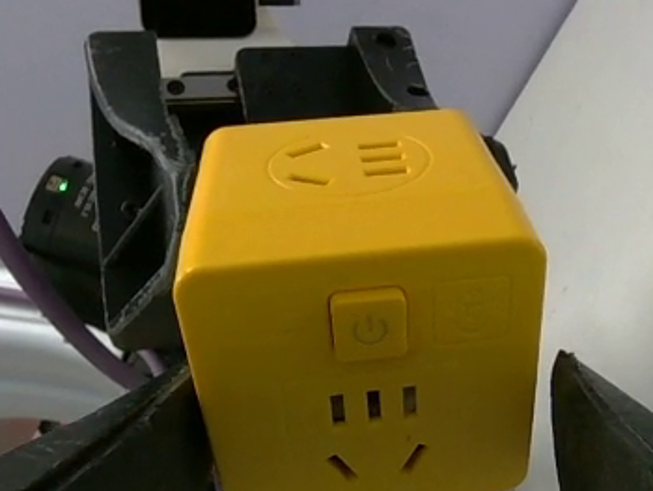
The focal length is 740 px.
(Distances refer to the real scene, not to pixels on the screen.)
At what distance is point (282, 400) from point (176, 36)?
19.1 centimetres

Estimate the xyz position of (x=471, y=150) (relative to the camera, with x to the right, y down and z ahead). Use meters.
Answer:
(0.027, -0.018, 0.137)

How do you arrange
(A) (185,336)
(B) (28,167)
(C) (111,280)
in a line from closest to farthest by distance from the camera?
(A) (185,336) < (C) (111,280) < (B) (28,167)

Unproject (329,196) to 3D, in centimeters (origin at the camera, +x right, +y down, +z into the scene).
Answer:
(0.1, -0.8, 12.7)

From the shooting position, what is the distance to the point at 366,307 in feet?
0.374

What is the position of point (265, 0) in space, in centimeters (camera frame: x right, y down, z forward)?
(-2.2, -9.1, 28.3)

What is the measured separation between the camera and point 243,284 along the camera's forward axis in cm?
11.4

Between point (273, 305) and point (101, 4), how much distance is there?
595mm

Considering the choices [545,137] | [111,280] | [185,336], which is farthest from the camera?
[545,137]

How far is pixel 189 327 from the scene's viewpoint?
0.384 ft

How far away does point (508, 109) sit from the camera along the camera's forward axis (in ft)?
2.217

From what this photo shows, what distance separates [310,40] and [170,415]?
57.3 centimetres

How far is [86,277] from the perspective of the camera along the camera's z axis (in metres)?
0.308

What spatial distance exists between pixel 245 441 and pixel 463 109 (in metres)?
0.589

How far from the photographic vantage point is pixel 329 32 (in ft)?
2.136

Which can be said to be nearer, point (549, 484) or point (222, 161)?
point (222, 161)

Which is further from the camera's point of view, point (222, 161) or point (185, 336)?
point (222, 161)

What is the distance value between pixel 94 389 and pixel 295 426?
1.069 ft

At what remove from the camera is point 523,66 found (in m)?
0.659

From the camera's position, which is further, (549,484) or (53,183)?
(549,484)

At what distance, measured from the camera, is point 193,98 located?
25.4 cm

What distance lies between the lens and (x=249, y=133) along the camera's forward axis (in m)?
0.154
